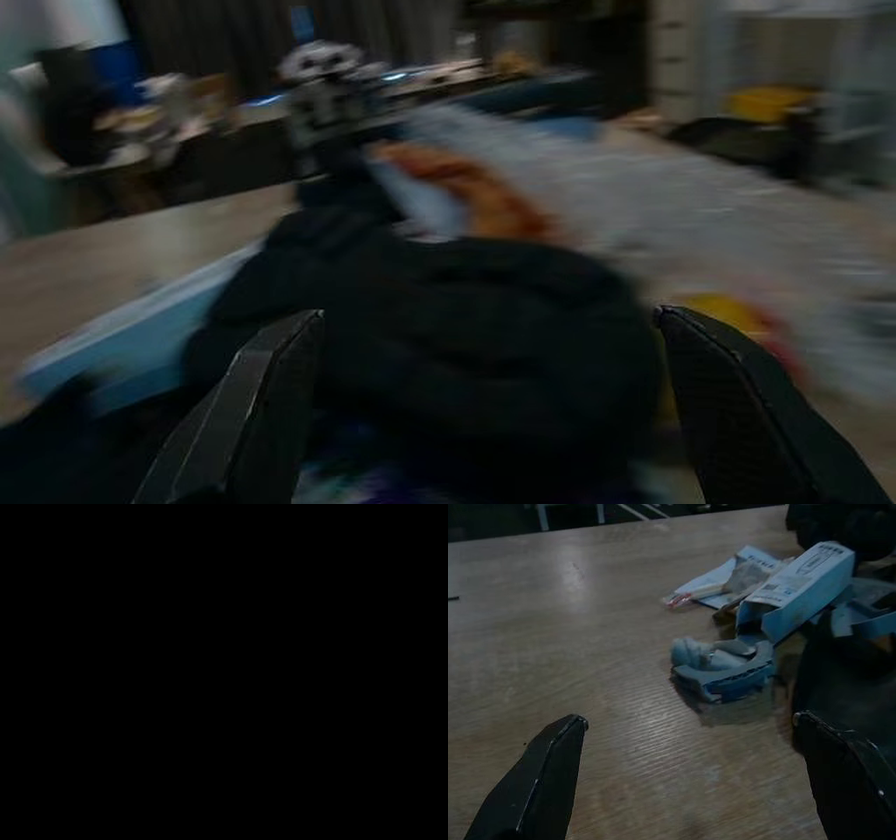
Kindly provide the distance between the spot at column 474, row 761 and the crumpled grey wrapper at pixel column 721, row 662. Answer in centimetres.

about 14.6 centimeters

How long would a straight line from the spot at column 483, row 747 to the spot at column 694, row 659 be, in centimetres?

about 12.8 centimeters

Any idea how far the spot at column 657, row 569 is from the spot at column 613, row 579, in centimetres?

about 5.1 centimeters

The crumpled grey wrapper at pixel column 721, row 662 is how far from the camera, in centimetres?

about 22.2 centimeters

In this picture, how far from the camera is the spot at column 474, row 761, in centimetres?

about 17.7 centimeters

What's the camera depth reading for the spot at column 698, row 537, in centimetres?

about 46.9 centimeters

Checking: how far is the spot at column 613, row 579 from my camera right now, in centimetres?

about 36.1 centimeters

